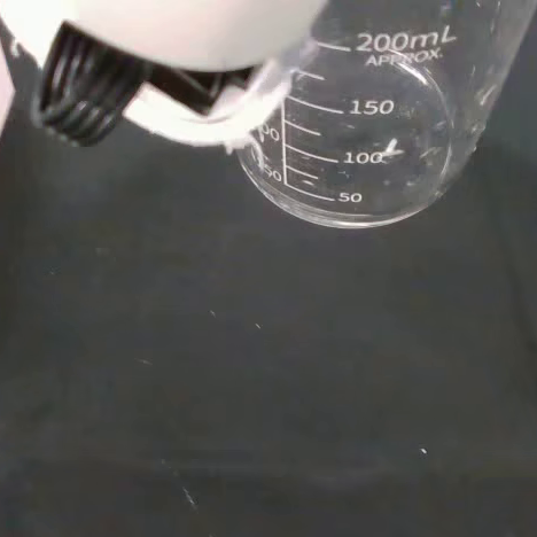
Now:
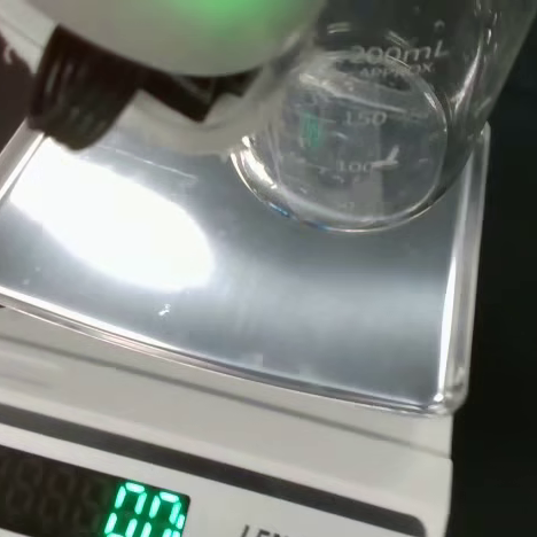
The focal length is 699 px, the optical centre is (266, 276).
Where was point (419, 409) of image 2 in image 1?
out of view
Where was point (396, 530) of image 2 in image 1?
out of view
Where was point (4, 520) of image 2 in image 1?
out of view
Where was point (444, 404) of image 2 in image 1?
out of view
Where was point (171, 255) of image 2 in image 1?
out of view
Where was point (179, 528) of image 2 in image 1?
out of view
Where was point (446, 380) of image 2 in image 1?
out of view
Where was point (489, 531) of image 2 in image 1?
[0, 324]
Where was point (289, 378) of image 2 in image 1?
out of view
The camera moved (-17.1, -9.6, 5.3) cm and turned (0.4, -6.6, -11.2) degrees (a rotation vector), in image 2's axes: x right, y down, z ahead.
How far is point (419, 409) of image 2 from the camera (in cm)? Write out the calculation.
In image 1: out of view, so can't triangulate
Depth ≈ 22.5 cm
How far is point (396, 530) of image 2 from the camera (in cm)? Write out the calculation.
In image 1: out of view, so can't triangulate
Depth ≈ 22.6 cm
